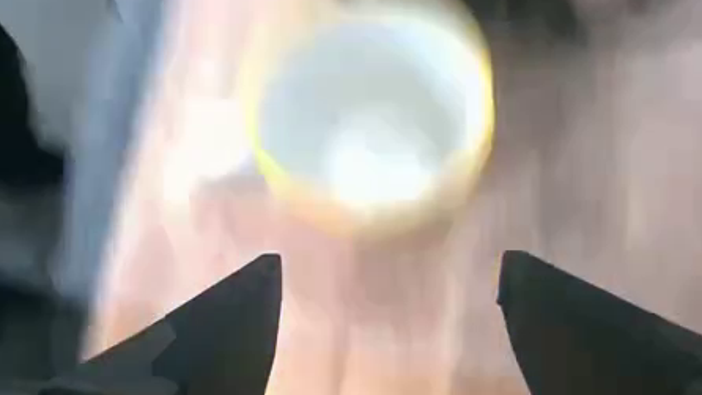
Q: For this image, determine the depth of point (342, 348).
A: 25.6cm
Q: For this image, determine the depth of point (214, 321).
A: 7.2cm
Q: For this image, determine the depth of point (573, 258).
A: 25.4cm
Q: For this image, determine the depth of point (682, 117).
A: 26.1cm
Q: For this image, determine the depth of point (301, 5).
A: 29.2cm
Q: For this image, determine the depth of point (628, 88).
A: 26.6cm
